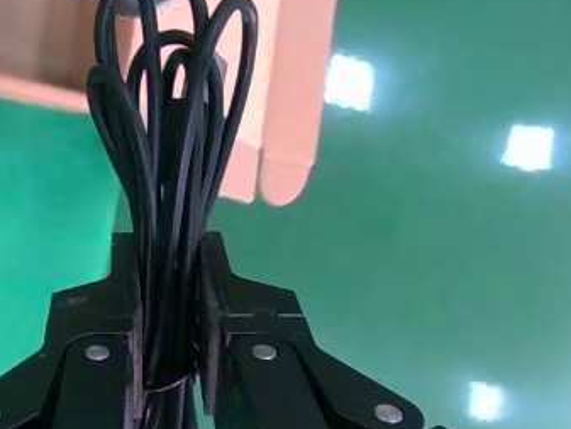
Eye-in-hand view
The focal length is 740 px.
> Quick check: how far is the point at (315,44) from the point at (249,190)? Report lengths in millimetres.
About 136 mm.
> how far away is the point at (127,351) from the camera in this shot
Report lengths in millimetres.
About 110 mm.
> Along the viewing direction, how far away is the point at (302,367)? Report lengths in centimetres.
About 11.5 cm.
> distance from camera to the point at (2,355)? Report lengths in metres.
About 0.438 m.
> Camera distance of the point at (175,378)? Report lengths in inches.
About 5.5 in.
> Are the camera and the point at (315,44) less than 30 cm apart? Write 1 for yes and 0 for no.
0
